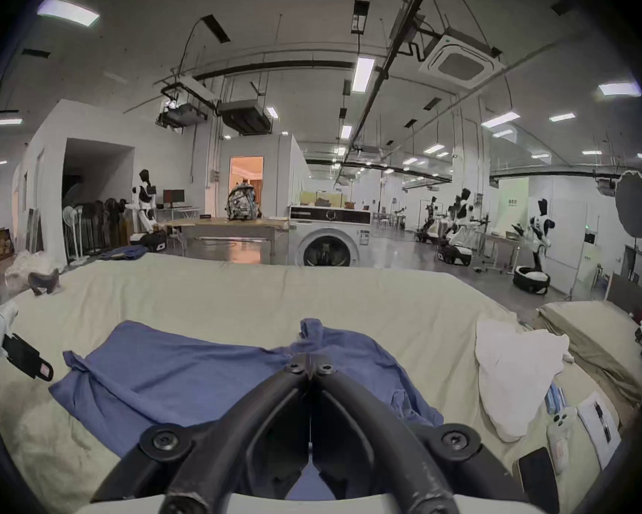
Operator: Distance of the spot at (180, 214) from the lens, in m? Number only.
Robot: 4.78
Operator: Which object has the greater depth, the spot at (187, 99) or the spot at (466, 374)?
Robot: spot at (187, 99)
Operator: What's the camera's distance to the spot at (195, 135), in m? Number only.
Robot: 4.89
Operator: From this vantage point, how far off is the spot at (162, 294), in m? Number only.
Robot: 0.54
